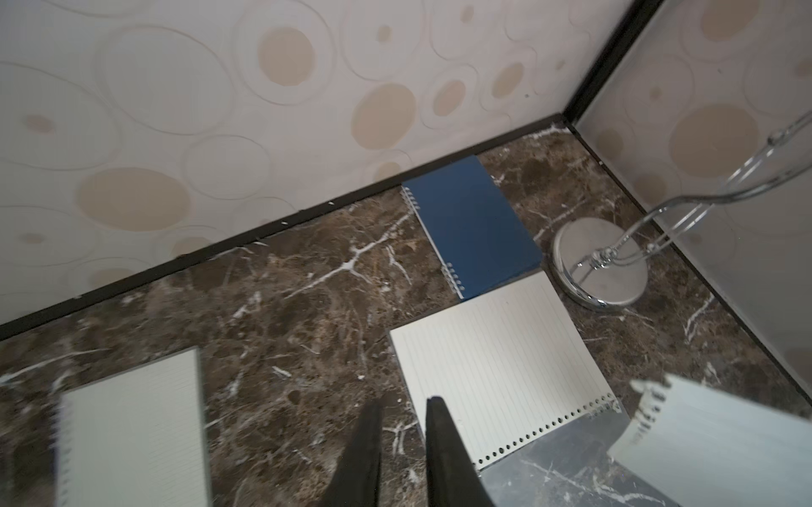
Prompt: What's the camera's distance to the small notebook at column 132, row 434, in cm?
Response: 33.1

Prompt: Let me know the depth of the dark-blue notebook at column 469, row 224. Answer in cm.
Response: 46.3

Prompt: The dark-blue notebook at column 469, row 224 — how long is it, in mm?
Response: 217

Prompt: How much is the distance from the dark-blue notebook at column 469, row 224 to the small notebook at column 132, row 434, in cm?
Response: 50.6

